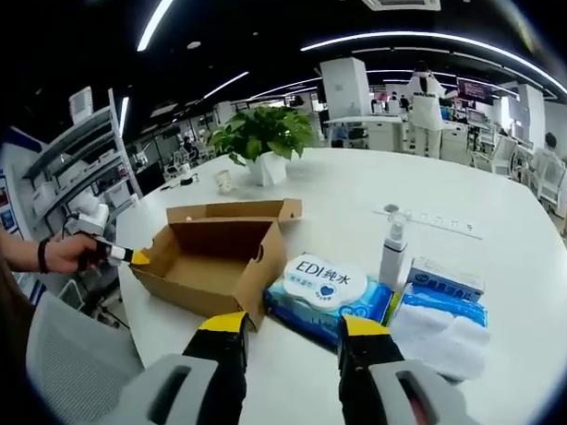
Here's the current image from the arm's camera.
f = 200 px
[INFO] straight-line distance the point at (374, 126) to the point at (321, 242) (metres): 3.027
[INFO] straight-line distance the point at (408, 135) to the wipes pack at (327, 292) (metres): 3.200
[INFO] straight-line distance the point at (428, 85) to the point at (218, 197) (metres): 2.524
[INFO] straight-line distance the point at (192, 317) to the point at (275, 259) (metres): 0.181
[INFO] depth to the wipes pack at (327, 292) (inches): 7.8
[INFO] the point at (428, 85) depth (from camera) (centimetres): 144.6
